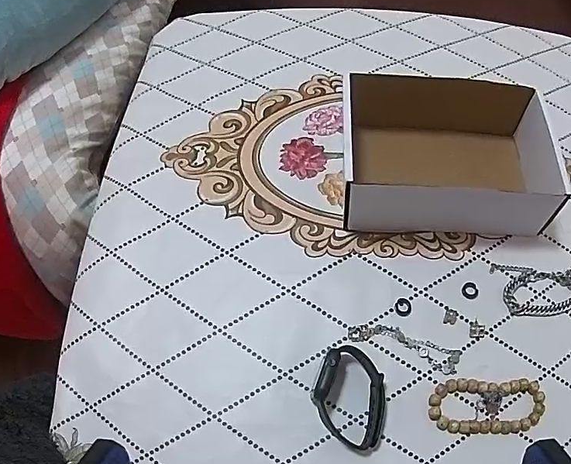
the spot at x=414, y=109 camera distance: 42 centimeters
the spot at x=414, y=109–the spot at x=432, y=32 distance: 17 centimeters
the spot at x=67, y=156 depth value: 46 centimeters
